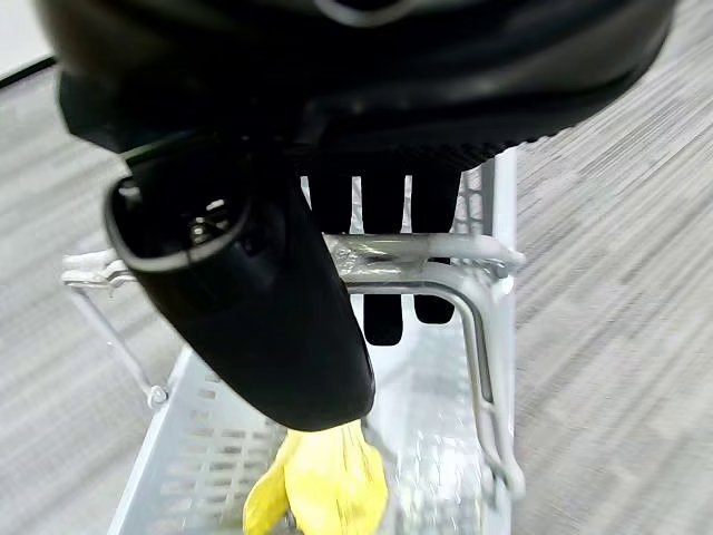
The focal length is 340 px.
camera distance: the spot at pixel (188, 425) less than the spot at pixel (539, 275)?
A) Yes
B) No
A) Yes
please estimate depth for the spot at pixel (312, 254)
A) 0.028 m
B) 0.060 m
B) 0.060 m
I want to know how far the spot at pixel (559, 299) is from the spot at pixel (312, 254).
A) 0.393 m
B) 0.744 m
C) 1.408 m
B) 0.744 m
